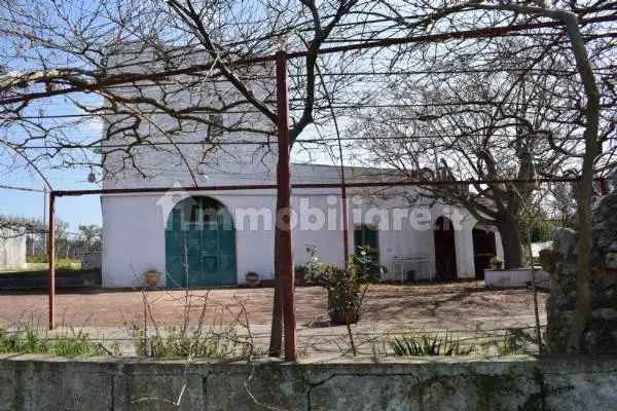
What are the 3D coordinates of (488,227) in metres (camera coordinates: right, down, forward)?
(6.48, 0.79, 19.84)

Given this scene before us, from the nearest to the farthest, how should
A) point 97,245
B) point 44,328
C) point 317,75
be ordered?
1. point 317,75
2. point 44,328
3. point 97,245

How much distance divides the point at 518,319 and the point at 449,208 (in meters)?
12.9

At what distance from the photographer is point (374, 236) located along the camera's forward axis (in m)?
19.9

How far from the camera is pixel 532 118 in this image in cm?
986

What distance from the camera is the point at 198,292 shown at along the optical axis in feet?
49.3

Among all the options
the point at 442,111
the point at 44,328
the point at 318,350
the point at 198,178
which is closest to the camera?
the point at 318,350

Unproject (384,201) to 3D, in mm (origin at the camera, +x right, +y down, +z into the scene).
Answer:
(2680, -128, 19609)

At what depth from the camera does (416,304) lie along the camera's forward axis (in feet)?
35.3

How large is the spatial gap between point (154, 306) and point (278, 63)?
8.20 m

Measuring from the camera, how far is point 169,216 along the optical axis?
18.4 meters

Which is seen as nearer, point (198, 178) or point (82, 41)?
point (82, 41)

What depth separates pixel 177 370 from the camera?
10.8 ft

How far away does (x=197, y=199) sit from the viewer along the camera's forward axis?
18.9 m

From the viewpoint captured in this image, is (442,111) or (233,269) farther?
(233,269)

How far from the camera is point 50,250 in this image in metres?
7.57

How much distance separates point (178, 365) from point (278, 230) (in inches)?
43.3

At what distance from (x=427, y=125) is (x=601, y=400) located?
8533 mm

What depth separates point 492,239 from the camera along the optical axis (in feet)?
71.9

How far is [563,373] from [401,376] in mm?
852

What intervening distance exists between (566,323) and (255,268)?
15.4 m

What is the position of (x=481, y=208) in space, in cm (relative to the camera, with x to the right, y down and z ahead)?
(512, 8, 1633)

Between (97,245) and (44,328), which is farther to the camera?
(97,245)
